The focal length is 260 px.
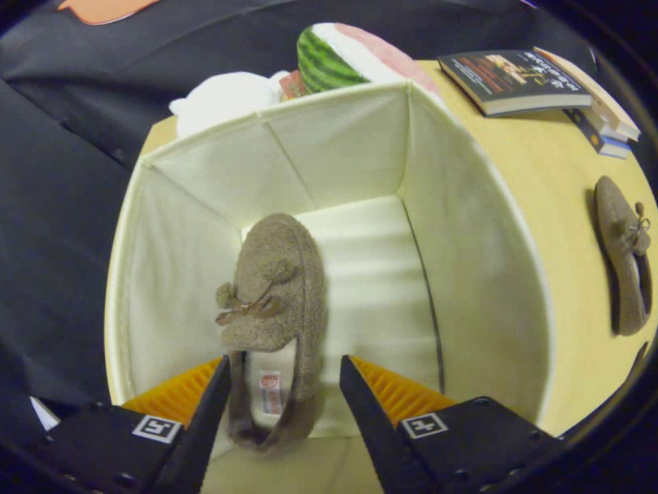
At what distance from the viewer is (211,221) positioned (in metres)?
0.230

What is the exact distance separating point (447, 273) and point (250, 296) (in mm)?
153

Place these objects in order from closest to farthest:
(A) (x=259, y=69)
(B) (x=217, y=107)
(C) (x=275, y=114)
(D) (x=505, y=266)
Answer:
(D) (x=505, y=266) → (C) (x=275, y=114) → (B) (x=217, y=107) → (A) (x=259, y=69)

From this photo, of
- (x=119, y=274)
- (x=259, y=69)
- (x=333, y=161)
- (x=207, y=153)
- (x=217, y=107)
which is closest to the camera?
(x=119, y=274)

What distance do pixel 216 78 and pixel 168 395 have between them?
42.0cm

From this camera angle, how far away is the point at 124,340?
0.348 ft

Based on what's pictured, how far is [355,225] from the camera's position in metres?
0.274

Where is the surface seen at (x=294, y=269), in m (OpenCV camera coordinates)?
(-0.027, 0.020, 0.200)

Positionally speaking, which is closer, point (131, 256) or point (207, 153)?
point (131, 256)

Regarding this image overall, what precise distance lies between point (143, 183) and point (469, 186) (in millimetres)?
205

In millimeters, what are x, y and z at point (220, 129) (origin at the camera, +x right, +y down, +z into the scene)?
(-68, -88, 143)

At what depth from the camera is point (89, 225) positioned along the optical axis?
55.2 centimetres

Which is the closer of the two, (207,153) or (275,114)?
(275,114)

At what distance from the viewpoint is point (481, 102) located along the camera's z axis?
0.277m

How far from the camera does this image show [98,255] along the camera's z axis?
0.586 m

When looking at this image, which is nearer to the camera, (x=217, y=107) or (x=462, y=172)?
(x=462, y=172)

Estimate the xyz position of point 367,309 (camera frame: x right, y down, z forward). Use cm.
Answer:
(3.8, 6.9, 24.5)

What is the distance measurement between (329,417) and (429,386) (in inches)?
4.05

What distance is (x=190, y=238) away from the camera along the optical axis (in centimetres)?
19.6

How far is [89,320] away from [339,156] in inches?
34.56

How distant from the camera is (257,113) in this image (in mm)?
136

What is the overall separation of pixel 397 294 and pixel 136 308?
0.715ft

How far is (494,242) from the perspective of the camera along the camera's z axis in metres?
0.101
